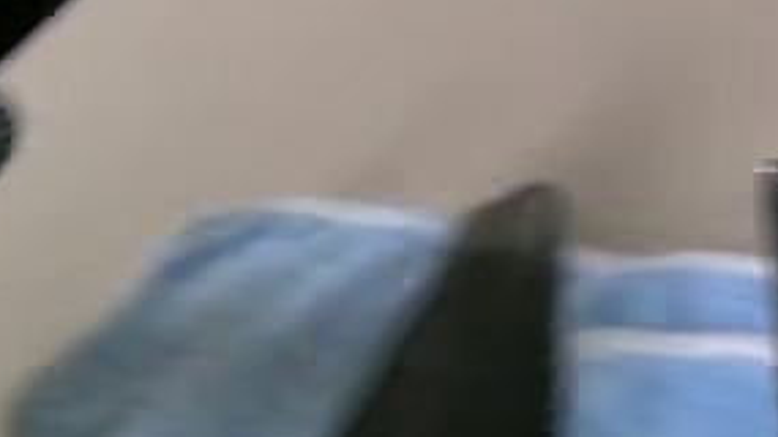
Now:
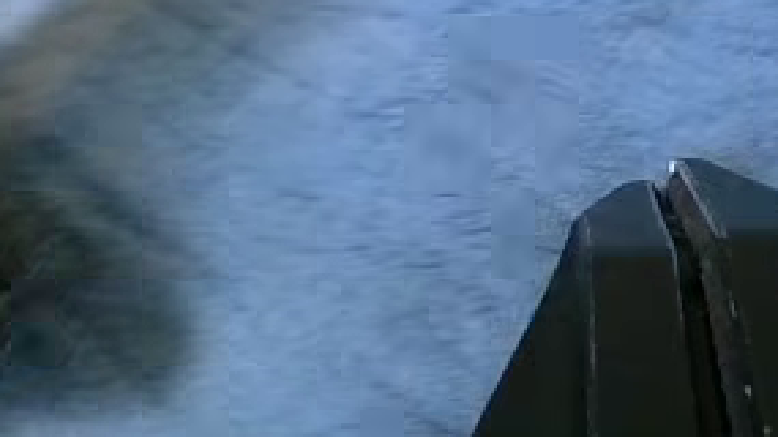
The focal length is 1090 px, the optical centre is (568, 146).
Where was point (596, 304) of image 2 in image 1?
on the gripper
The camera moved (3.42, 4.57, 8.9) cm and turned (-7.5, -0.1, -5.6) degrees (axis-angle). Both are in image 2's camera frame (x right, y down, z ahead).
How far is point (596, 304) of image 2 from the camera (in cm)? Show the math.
Same point in image 1: it moves with the camera, so can't triangulate
Depth by eye ≈ 7.3 cm
